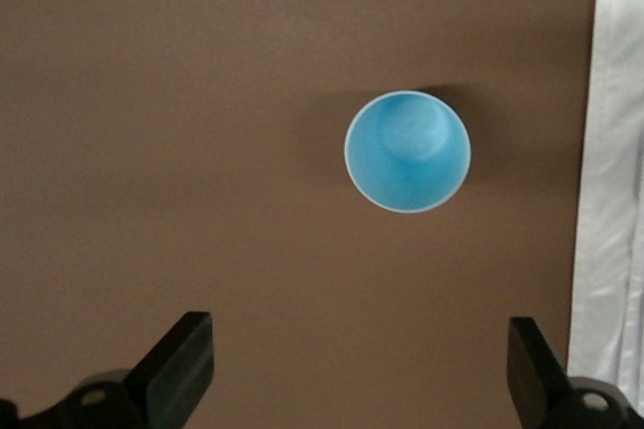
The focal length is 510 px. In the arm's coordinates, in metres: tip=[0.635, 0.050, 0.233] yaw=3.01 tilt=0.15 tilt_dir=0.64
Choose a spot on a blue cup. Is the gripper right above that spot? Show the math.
Blue cup: pixel (407, 141)
Going straight down, the gripper lands at: (406, 191)
Gap right in the picture ≈ -0.004 m
Gap up in the picture ≈ 0.024 m
Picture right, in the arm's axes = (cos(yaw), sin(yaw)) = (cos(3.01), sin(3.01)) = (-0.991, 0.131)
Picture up, in the arm's axes = (-sin(yaw), cos(yaw)) = (-0.131, -0.991)
Move = gap right × picture right + gap up × picture up = -0.004 × (-0.991, 0.131) + 0.024 × (-0.131, -0.991) = (0.001, -0.024) m
Target = tip + move = (0.635, 0.050) + (0.001, -0.024) = (0.636, 0.026) m
Length of the move = √(0.001² + (-0.024)²) = 0.024 m
Lined up (within 0.02 m)? 0.024 ≥ 0.02, so no
